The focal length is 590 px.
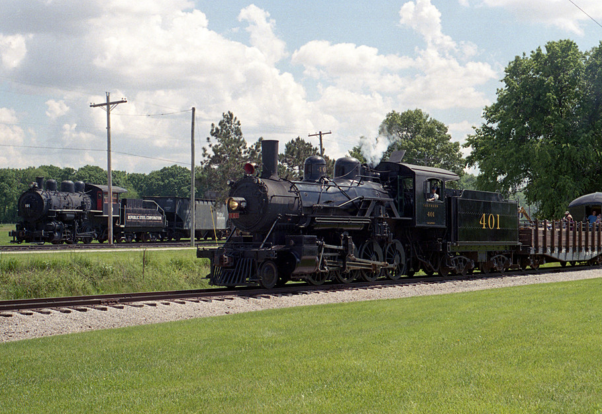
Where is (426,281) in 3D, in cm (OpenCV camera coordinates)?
(390, 232, 1841)

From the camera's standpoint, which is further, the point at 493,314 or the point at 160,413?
the point at 493,314

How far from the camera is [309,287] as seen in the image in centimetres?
1603

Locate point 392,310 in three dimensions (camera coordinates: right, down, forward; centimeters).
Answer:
(166, 189, 1078)

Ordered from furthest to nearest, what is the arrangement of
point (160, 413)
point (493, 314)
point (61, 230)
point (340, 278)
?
1. point (61, 230)
2. point (340, 278)
3. point (493, 314)
4. point (160, 413)

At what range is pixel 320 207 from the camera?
54.0ft

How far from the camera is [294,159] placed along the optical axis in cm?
6452

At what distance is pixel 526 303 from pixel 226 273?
759cm

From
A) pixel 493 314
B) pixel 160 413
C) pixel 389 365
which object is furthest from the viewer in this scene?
pixel 493 314

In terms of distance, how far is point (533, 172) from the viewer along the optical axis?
129 feet

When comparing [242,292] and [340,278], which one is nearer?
[242,292]

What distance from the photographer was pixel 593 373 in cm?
585

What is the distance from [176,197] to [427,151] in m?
28.8

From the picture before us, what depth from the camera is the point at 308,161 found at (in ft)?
61.6

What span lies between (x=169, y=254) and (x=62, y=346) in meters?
18.3

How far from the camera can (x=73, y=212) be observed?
38.1 m

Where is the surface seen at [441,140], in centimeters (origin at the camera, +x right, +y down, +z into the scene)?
(1555, -734, 6566)

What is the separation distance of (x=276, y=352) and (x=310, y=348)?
0.45 meters

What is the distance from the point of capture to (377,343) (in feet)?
24.8

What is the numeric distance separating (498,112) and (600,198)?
14.6m

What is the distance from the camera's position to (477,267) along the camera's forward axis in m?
23.0

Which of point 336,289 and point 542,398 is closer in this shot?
point 542,398

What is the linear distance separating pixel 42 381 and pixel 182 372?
1407 millimetres
